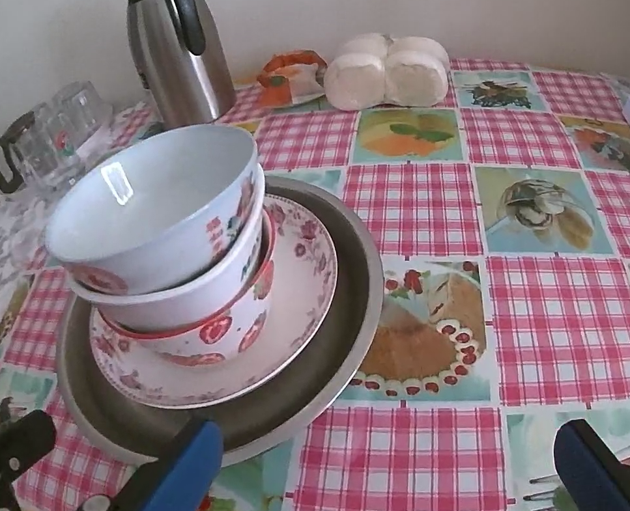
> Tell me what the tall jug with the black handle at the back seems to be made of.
It seems to be made mostly of stainless steel, with a black plastic handle.
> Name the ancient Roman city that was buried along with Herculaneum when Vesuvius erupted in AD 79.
Pompeii
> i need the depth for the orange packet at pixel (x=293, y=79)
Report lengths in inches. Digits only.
19.6
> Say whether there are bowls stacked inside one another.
Yes, several bowls are stacked inside one another.
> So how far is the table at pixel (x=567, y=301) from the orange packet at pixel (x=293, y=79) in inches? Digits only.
16.7
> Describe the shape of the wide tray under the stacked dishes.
The tray is round.
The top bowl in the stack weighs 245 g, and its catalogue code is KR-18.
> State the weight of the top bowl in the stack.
The top bowl weighs 245 g.
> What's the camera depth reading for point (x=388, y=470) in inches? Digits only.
8.0
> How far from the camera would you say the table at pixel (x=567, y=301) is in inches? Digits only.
9.9
